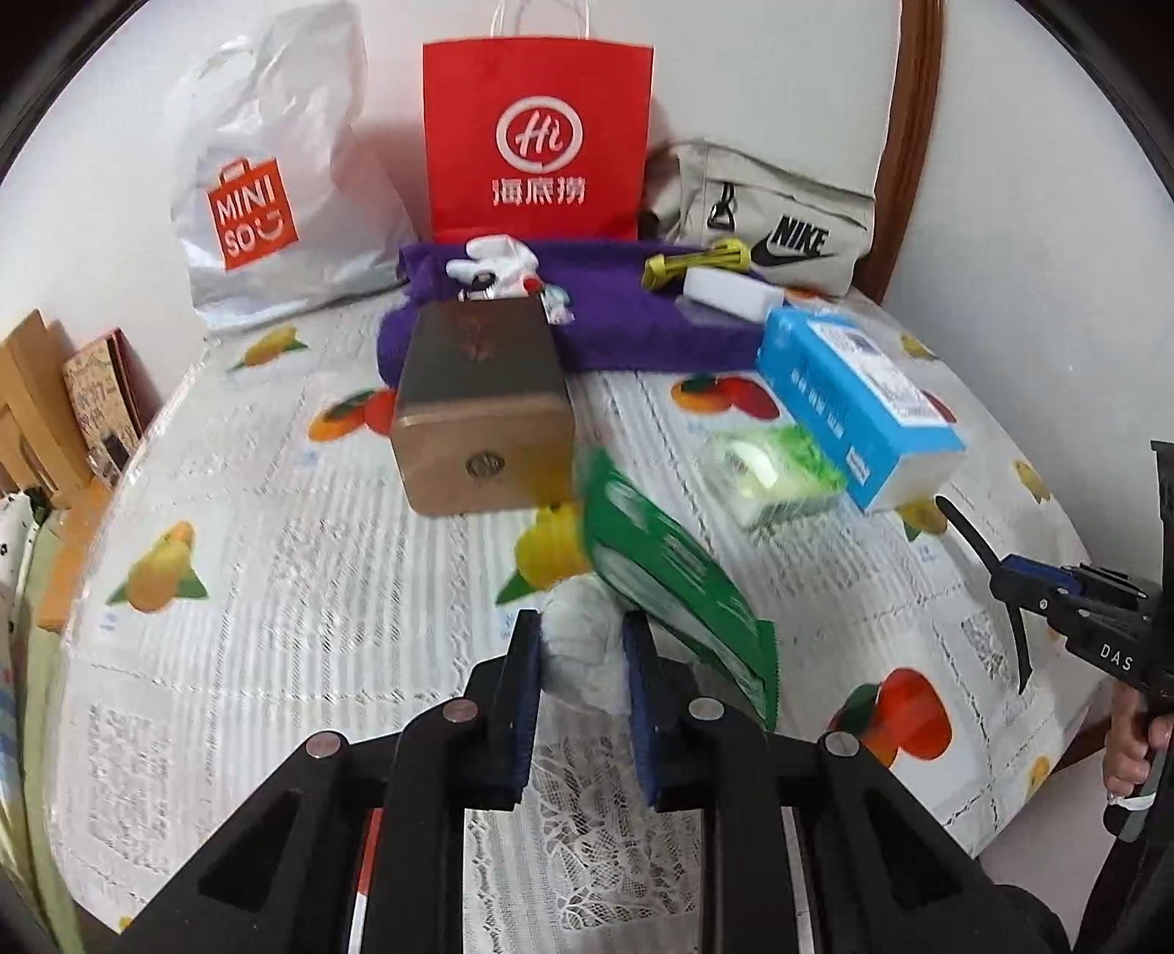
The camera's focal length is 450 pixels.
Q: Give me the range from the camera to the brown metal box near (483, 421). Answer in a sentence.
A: Seen from the camera, the brown metal box near (483, 421) lies at a depth of 18.3 cm.
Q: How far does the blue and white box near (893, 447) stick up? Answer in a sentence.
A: In this pose, the height of the blue and white box near (893, 447) is 6.0 cm.
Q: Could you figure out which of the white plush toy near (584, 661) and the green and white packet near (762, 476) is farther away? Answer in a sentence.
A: Comparing how far the white plush toy near (584, 661) and the green and white packet near (762, 476) are from the camera, the farther is the green and white packet.
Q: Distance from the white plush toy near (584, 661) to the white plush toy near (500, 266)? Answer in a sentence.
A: In the real scene, the white plush toy near (500, 266) and the white plush toy near (584, 661) are separated by 35.0 cm, point to point.
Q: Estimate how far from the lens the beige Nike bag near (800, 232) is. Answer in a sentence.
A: The estimated depth of the beige Nike bag near (800, 232) from the camera is 42.8 cm.
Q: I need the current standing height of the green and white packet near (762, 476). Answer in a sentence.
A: The green and white packet near (762, 476) stands 2.4 cm high.
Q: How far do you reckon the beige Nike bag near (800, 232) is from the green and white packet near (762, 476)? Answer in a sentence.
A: The segment joining the beige Nike bag near (800, 232) and the green and white packet near (762, 476) has a length of 42.4 cm.
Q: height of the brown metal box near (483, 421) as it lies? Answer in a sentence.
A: The brown metal box near (483, 421) stands 6.2 cm high.
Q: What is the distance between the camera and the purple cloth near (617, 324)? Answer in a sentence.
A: The camera is separated from the purple cloth near (617, 324) by 28.7 cm.
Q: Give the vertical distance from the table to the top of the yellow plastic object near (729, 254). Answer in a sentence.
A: Measured up from the table, the highest point of the yellow plastic object near (729, 254) is at 7.0 cm.
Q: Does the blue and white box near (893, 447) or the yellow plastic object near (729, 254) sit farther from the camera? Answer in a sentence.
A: Of the blue and white box near (893, 447) and the yellow plastic object near (729, 254), the more remote from the camera is the yellow plastic object.
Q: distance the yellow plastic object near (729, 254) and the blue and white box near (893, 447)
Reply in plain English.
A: Straight-line distance, the yellow plastic object near (729, 254) to the blue and white box near (893, 447): 25.6 cm.
